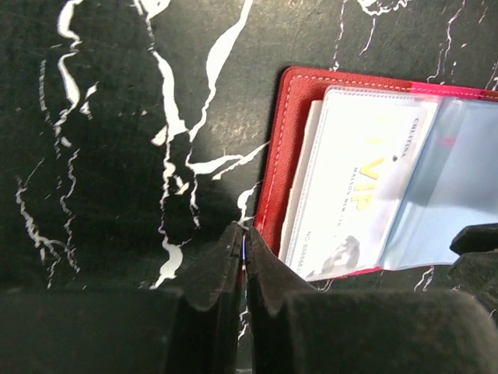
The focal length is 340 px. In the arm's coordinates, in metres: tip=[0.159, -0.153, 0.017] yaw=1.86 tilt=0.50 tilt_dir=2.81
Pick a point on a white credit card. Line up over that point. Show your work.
White credit card: pixel (368, 179)
Where the gripper would land: (242, 230)
Gap right in the picture ≈ 0.056 m
Gap up in the picture ≈ 0.020 m
Picture right, in the arm's axes = (cos(yaw), sin(yaw)) = (cos(1.86), sin(1.86)) = (-0.285, 0.958)
Picture up, in the arm's axes = (-sin(yaw), cos(yaw)) = (-0.958, -0.285)
Move = gap right × picture right + gap up × picture up = 0.056 × (-0.285, 0.958) + 0.020 × (-0.958, -0.285) = (-0.035, 0.048) m
Goal = tip + move = (0.159, -0.153) + (-0.035, 0.048) = (0.124, -0.105) m
Distance to move = √((-0.035)² + 0.048²) = 0.059 m
Lined up to begin with (within 0.02 m)? 0.059 ≥ 0.02, so no
